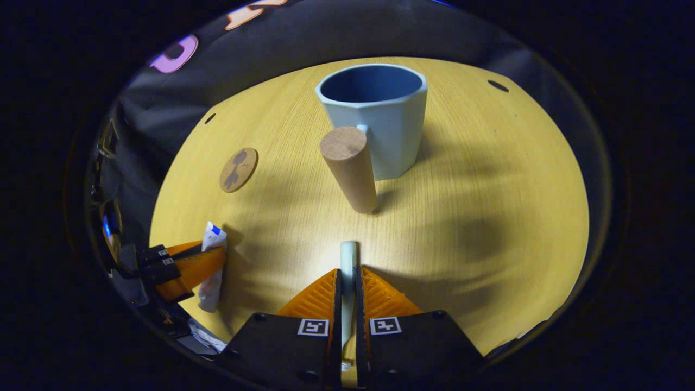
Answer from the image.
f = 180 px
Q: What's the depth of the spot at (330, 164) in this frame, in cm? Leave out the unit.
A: 7.8
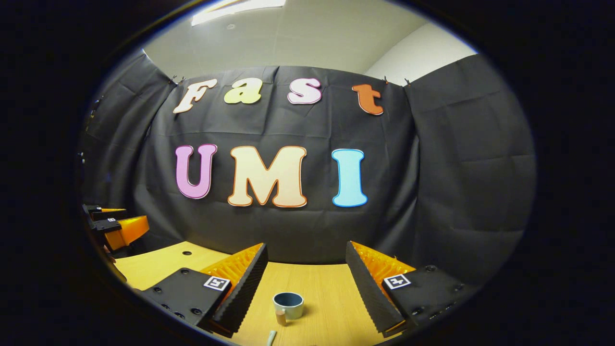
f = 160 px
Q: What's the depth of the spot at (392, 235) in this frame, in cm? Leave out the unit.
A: 68.3
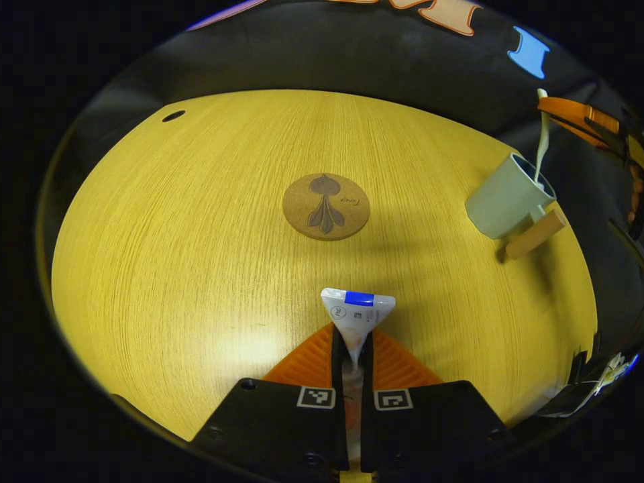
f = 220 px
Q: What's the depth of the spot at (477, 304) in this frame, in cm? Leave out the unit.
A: 15.9
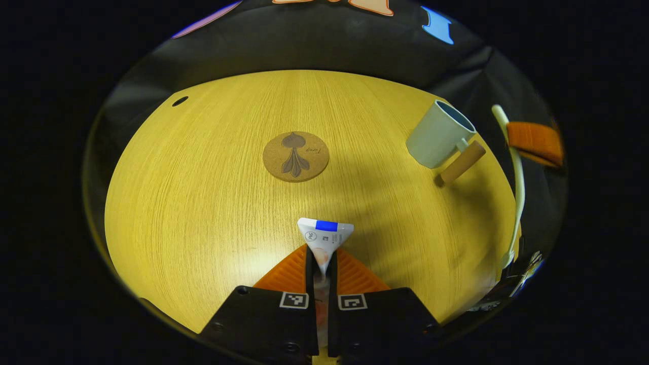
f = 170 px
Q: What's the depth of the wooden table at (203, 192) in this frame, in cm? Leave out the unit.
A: 15.8
